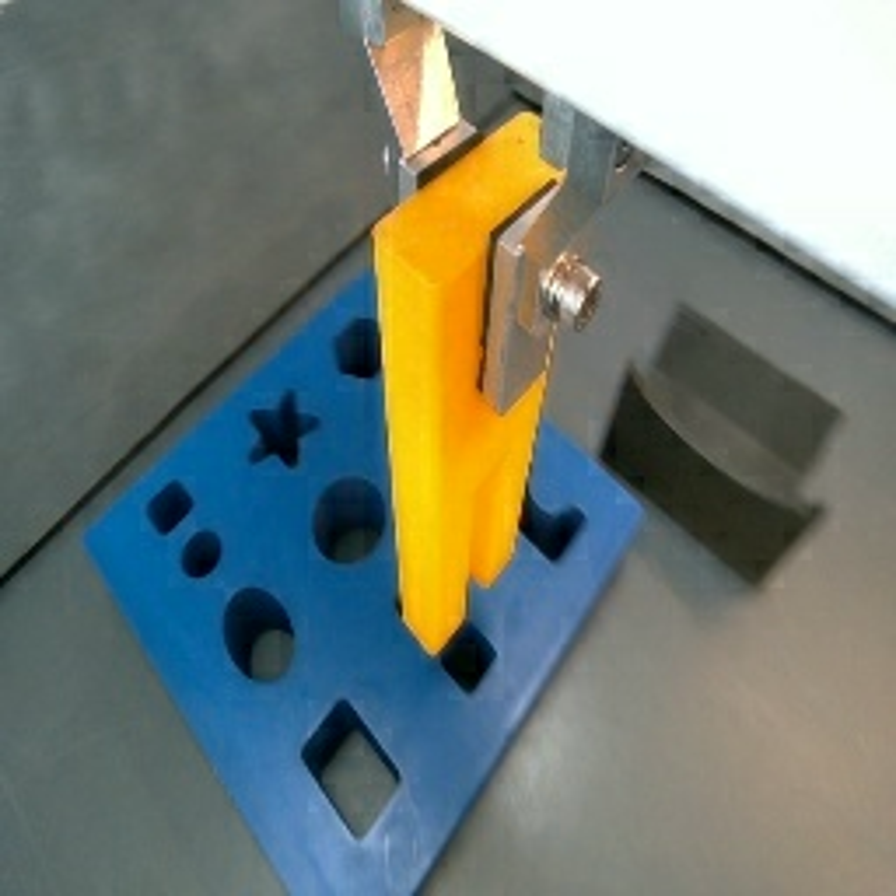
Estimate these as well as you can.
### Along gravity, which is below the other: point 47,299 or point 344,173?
Point 344,173

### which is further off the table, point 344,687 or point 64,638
Point 344,687

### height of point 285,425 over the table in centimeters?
3.5 cm

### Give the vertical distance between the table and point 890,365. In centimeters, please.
0.0 cm

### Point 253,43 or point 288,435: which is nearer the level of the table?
Point 288,435

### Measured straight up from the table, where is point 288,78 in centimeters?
9.5 cm

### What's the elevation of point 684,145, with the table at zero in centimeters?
28.1 cm

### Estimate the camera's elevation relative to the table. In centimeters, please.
32.4 cm

